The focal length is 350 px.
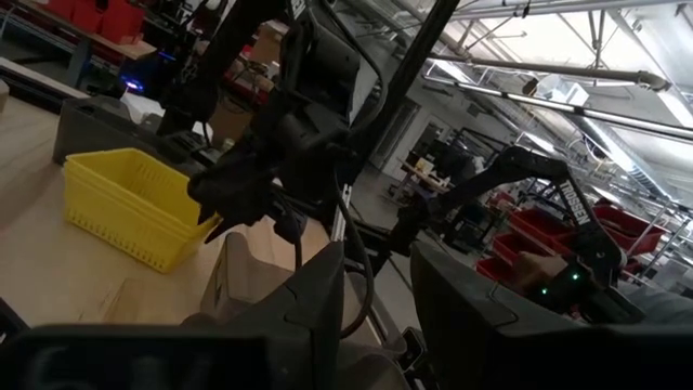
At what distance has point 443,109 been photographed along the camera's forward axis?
15.302 ft

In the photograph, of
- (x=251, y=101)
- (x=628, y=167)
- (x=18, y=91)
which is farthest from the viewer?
(x=628, y=167)

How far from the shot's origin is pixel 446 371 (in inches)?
3.00

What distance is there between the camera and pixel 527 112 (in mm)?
4527

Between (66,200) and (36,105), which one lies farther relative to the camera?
(36,105)

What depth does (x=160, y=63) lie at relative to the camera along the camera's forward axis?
9.054 feet

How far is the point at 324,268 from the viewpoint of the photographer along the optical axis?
0.270 feet

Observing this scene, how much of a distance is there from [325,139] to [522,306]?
0.841ft

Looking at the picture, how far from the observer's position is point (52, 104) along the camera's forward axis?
1.947 ft

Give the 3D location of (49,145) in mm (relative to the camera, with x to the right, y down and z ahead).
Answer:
(-428, -76, 494)

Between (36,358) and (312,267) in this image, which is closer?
(36,358)

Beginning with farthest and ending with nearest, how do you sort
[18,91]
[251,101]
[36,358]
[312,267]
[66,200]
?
[251,101] > [18,91] > [66,200] > [312,267] > [36,358]

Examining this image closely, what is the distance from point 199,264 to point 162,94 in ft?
1.220

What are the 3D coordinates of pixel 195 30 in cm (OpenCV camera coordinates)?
(-124.0, -135.2, 280.2)

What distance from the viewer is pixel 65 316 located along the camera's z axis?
285 millimetres

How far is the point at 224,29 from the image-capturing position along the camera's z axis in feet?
1.810

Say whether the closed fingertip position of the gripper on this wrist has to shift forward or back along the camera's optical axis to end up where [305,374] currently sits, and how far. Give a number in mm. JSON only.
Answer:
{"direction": "back", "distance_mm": 55}

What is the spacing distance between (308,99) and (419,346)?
0.343m

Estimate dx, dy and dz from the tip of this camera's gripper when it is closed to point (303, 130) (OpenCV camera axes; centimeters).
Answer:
(-5.1, -8.0, 20.7)

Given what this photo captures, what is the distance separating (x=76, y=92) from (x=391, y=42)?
4.480 meters

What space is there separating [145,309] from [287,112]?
234 millimetres

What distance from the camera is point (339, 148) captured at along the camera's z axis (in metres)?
0.315

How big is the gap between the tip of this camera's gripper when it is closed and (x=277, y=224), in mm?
304

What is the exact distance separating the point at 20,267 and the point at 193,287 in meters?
0.152

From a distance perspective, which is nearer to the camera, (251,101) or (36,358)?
(36,358)

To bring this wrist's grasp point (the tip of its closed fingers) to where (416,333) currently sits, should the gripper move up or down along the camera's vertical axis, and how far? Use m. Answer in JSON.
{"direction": "down", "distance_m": 0.167}

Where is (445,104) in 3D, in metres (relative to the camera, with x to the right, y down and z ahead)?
(1.281, -1.254, 4.659)
